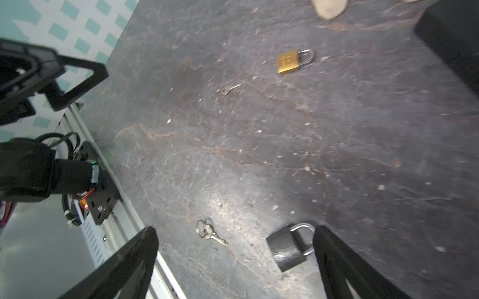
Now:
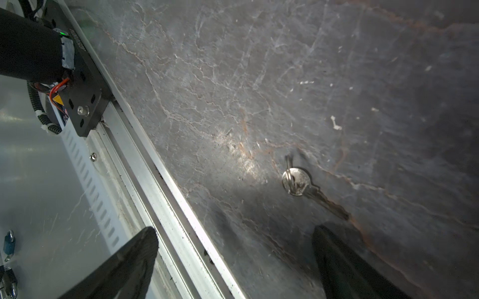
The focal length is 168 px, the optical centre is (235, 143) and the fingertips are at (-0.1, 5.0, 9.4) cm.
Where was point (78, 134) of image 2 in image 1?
[96, 223]
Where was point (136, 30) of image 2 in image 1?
[136, 159]
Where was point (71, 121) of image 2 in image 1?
[92, 215]
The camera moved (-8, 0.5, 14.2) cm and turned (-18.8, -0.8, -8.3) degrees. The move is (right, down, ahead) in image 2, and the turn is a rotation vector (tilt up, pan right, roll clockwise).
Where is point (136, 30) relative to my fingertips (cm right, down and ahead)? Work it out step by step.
Match in image 1: (136, 159)
Lens distortion: small, but non-square pixels can throw off triangulation
Depth ≈ 16.8 cm
Right of the camera ≈ -10.0 cm
Down from the camera ≈ -10.6 cm
From the fingertips = (right, down, depth) - fingertips = (-10.0, -10.6, 16.8) - (-0.1, 5.0, 9.4) = (-9.9, -15.6, 7.4) cm
Between the fingers? no
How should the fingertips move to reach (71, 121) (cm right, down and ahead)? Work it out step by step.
Match in image 1: (92, 215)
Lens distortion: small
Without the rotation = (92, 215) rotated by (18.8, 0.8, 8.3) degrees = (100, 137)
Shift in x = 100 - 71 = 29 px
Pixels from centre = 100 - 235 = -135 px
Depth = (focal length · move right - pixels from centre · move ahead) / shift = (168 · (-8) - (-135) · 14.2) / 29 = (-1344 - (-1917)) / 29 = 573 / 29 = 19.8 cm
Right of the camera = (x - centre x) · depth / focal length = (71 - 235) · 19.8 / 168 = -19.3 cm
Down from the camera = (y - centre y) · depth / focal length = (121 - 143) · 19.8 / 168 = -2.6 cm
From the fingertips = (right, down, depth) - fingertips = (-19.3, -2.6, 19.8) - (-0.1, 5.0, 9.4) = (-19.2, -7.6, 10.4) cm
Between the fingers? no
